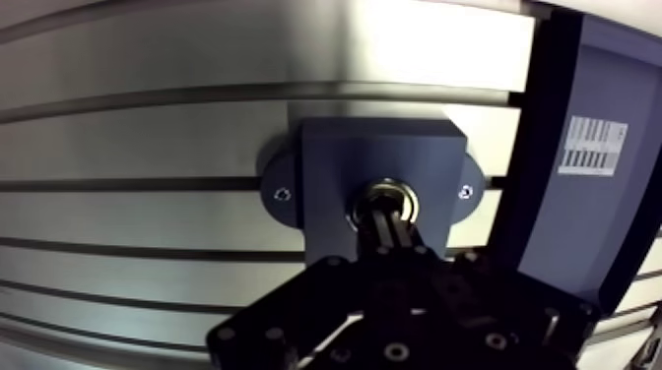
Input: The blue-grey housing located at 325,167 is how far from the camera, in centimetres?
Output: 16.6 centimetres
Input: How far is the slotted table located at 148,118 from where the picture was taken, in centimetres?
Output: 17.9 centimetres
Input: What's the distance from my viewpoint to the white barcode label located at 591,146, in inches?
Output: 7.0 inches
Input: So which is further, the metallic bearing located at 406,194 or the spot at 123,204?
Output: The spot at 123,204
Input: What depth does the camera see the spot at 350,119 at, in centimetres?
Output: 17.4 centimetres
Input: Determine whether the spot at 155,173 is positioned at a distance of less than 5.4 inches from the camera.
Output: No
